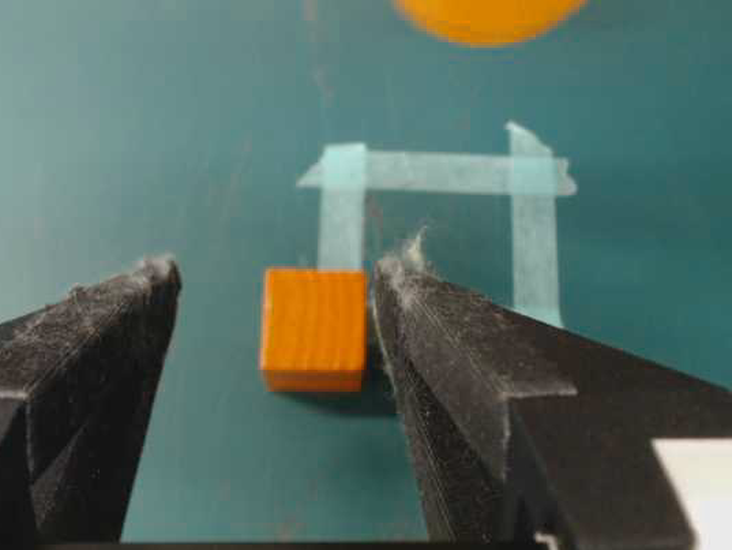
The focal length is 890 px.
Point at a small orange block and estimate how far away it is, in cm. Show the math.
Pixel: (312, 351)
Edges: (262, 330), (366, 330)
Size in pixels = 366 − 262 = 104 px
True size ≈ 2.5 cm
Depth = focal length × true size / size in pixels = 890 × 2.5 / 104 = 21.4 cm
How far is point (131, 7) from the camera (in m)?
0.28
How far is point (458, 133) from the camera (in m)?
0.26
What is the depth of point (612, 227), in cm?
24.8
